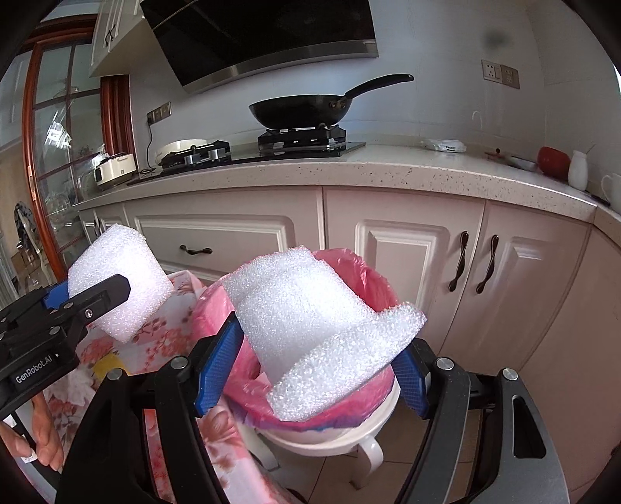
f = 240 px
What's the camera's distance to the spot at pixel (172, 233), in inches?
24.1 inches
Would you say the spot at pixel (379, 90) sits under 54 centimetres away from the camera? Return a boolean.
false
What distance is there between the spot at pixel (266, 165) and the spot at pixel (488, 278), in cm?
46.0 centimetres
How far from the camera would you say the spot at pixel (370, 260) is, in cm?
45.1 centimetres
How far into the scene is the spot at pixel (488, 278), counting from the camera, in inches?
14.2 inches
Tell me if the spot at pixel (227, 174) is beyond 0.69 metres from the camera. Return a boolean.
false
